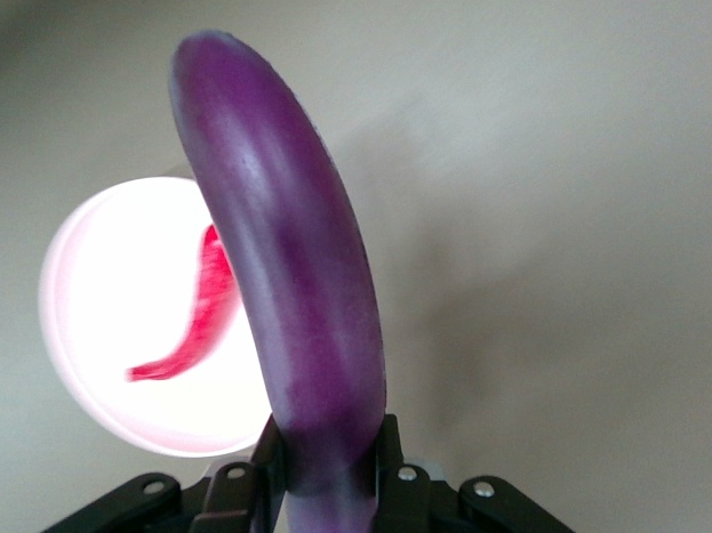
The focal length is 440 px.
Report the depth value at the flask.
I don't see a flask.
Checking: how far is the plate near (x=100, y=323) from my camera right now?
Roughly 0.325 m.
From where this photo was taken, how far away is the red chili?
It's roughly 0.286 m from the lens.
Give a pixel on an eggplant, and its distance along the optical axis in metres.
(x=300, y=266), 0.109 m
